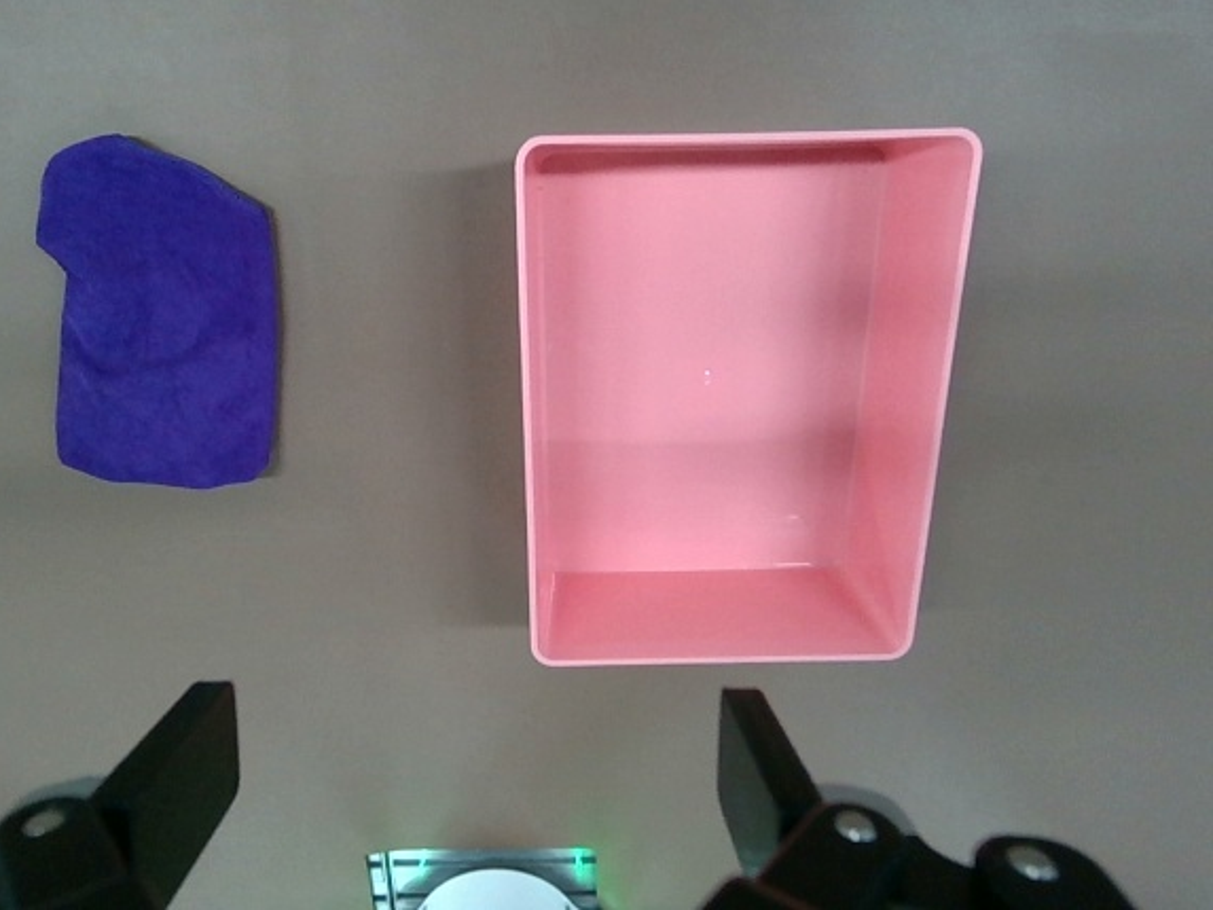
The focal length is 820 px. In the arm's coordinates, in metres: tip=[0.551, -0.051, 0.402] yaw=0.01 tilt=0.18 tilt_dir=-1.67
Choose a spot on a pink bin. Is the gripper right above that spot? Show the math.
Pink bin: at (739, 297)
Going straight down, the gripper lands at: (525, 354)
Offset right in the image ~ 0.139 m
Offset up in the image ~ 0.014 m
Image right, in the arm's axes = (cos(yaw), sin(yaw)) = (cos(0.01), sin(0.01)) = (1.000, 0.010)
Image up, in the arm's axes = (-sin(yaw), cos(yaw)) = (-0.010, 1.000)
Move = offset right * image right + offset up * image up = 0.139 * (1.000, 0.010) + 0.014 * (-0.010, 1.000) = (0.139, 0.015) m
Target = tip + move = (0.551, -0.051) + (0.139, 0.015) = (0.690, -0.036) m
Distance to move = sqrt(0.139**2 + 0.015**2) = 0.140 m
Lined up (within 0.02 m)? 0.140 >= 0.02, so no
